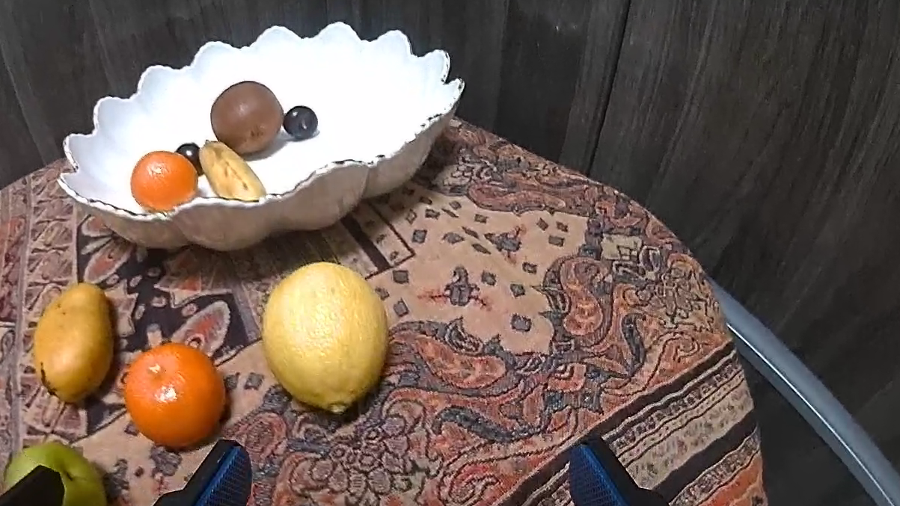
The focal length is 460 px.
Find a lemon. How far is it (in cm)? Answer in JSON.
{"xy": [325, 339], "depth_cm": 17.2}
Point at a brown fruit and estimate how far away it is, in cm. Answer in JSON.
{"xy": [246, 113], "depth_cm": 29.6}
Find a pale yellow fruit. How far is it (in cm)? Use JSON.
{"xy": [72, 339], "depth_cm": 18.3}
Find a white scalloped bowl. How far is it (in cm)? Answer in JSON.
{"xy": [379, 100], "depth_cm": 34.5}
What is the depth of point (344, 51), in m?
0.360
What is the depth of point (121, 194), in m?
0.268
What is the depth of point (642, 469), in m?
0.177
